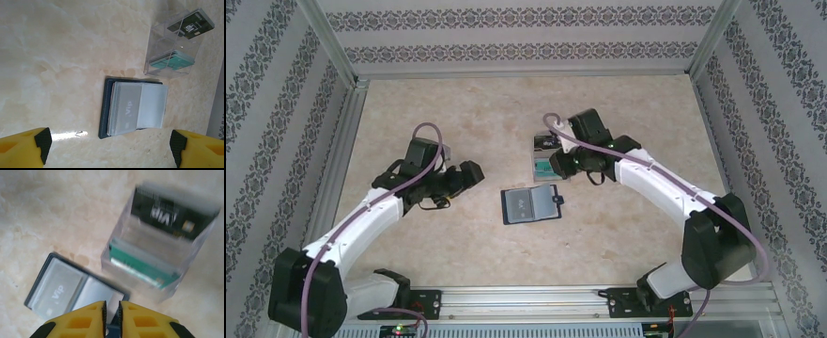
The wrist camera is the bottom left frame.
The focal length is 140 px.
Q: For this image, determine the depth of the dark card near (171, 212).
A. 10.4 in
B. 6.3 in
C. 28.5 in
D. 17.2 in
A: B. 6.3 in
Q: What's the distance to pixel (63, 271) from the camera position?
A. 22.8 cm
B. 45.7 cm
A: A. 22.8 cm
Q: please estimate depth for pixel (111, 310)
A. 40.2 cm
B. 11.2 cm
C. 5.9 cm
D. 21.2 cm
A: D. 21.2 cm
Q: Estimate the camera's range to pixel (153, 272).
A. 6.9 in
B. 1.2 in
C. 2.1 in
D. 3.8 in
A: A. 6.9 in
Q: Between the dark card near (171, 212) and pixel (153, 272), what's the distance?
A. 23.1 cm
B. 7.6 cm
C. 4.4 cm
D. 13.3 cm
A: B. 7.6 cm
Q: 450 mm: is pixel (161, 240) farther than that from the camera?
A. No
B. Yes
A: A. No
